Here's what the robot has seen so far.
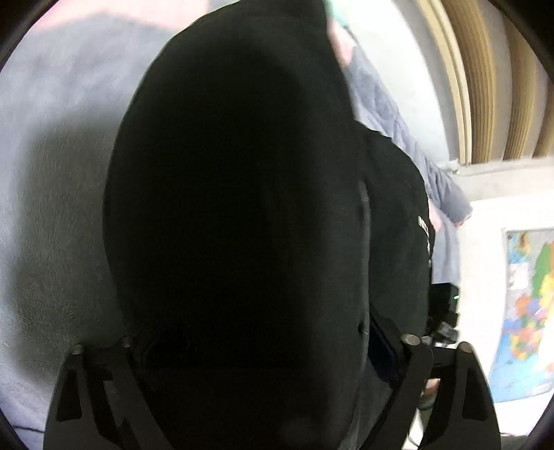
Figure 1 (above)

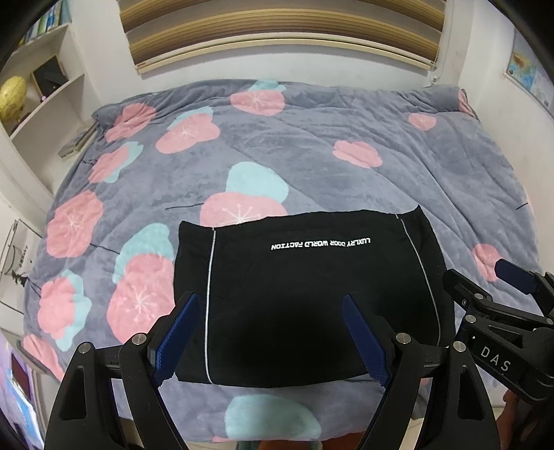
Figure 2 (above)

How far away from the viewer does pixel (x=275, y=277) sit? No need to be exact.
approx. 33 centimeters
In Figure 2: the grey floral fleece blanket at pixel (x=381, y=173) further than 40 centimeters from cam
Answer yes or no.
yes
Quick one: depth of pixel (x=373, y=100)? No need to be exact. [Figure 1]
approx. 34 centimeters
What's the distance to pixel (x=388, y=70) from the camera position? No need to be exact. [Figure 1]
approx. 38 centimeters
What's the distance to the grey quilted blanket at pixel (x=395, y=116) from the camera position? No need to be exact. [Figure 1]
approx. 39 centimeters
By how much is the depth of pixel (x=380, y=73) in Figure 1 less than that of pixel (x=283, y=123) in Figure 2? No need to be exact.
27 centimeters
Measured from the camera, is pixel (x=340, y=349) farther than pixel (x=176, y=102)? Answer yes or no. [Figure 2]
no
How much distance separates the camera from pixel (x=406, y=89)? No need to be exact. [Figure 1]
approx. 43 centimeters
